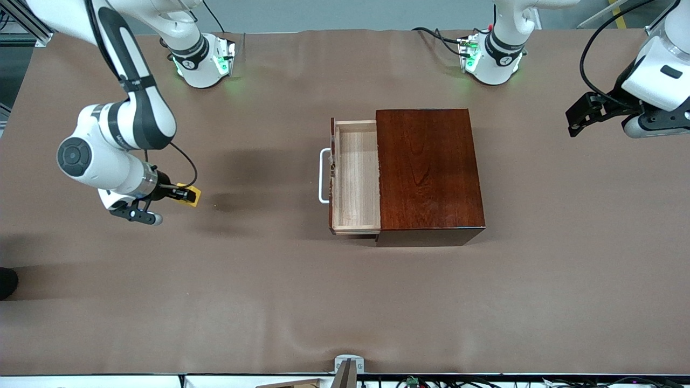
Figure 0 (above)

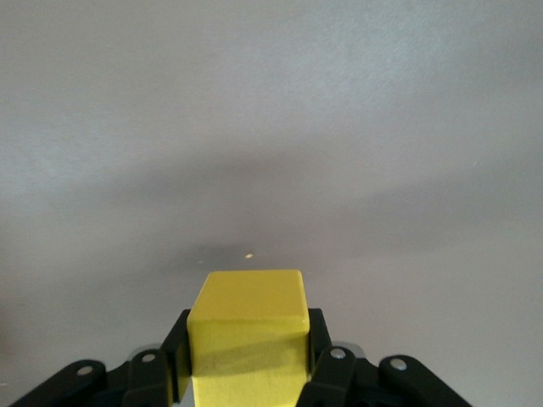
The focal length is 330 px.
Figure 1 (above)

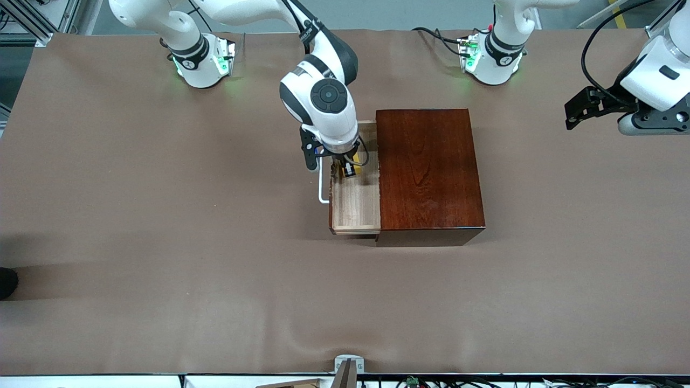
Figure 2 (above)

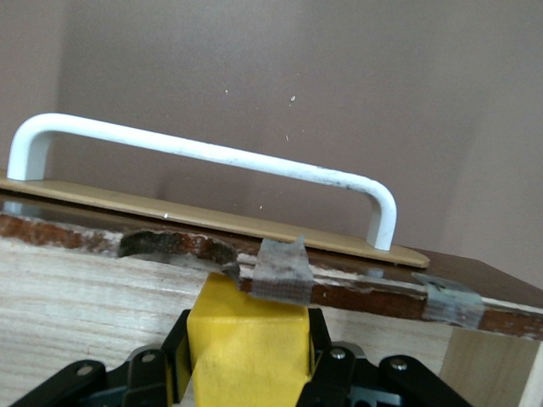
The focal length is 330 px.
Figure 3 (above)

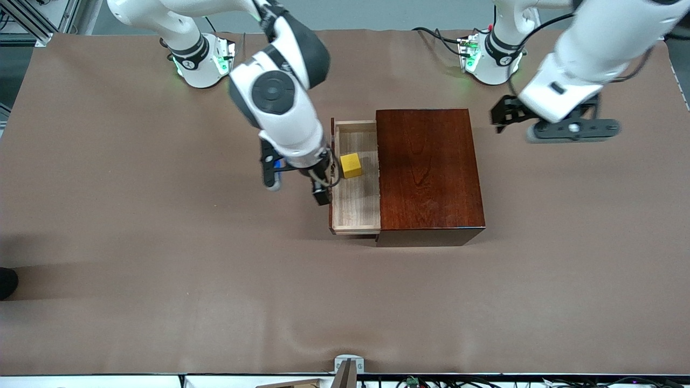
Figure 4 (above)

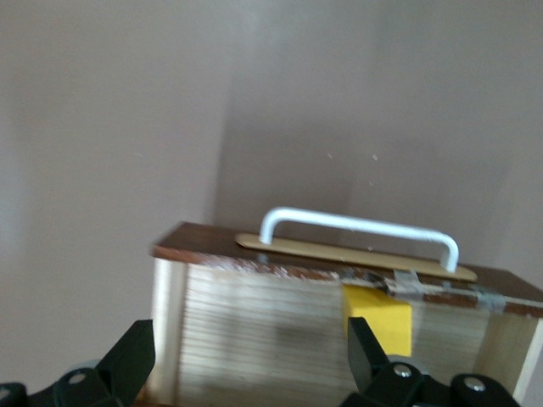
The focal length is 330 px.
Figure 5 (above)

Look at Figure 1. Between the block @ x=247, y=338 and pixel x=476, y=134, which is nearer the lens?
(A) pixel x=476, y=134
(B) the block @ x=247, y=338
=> (B)
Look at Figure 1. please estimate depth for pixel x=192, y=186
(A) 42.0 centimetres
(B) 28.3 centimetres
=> (B)
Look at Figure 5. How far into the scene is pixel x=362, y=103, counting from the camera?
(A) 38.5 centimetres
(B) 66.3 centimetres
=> (A)
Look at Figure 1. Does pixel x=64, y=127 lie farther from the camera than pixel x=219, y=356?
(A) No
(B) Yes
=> (B)
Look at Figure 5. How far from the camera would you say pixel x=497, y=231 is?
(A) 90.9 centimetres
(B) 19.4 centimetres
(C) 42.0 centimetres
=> (C)
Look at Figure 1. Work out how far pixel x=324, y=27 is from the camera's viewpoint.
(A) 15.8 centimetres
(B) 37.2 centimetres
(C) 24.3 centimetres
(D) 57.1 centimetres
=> (C)
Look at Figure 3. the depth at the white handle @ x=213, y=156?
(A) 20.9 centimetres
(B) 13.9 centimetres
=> (B)
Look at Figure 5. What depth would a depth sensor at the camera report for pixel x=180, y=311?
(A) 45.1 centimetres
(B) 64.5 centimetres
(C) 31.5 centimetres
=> (C)
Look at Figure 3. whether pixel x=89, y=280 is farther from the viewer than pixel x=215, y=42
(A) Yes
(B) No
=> (B)
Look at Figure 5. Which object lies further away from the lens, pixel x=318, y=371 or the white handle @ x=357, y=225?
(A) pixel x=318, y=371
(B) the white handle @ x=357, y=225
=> (A)
